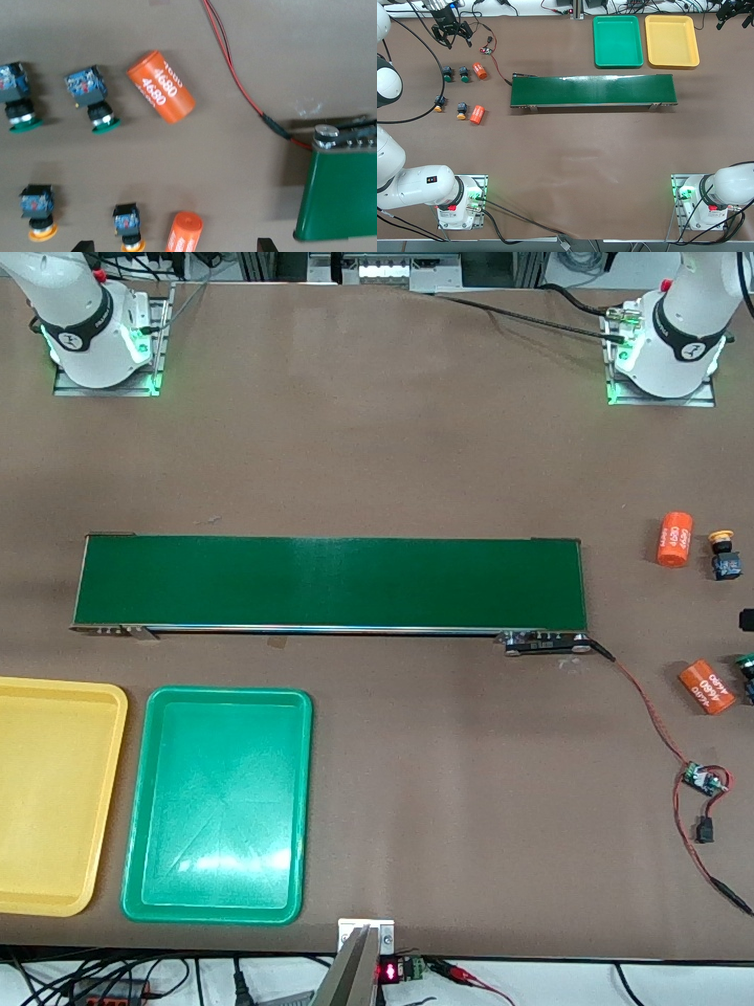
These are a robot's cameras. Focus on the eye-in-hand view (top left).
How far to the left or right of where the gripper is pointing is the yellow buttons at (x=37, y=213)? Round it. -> left 21 cm
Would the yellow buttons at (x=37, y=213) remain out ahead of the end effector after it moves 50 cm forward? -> no
